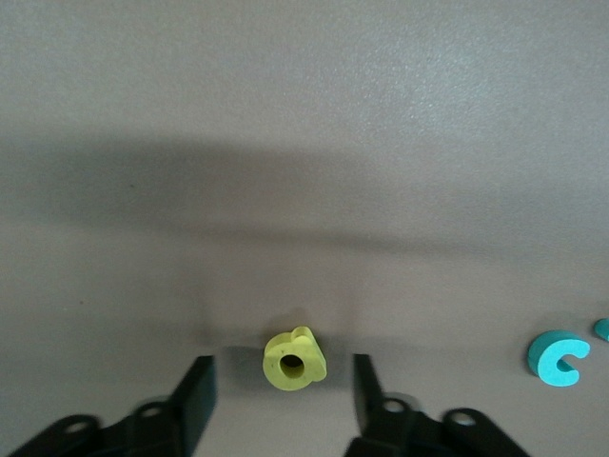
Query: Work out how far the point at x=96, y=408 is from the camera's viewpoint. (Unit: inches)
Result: 7
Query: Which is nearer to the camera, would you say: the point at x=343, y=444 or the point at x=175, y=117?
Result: point at x=175, y=117
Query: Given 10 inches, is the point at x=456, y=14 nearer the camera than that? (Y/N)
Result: Y
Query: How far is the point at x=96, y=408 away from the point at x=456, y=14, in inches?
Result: 9
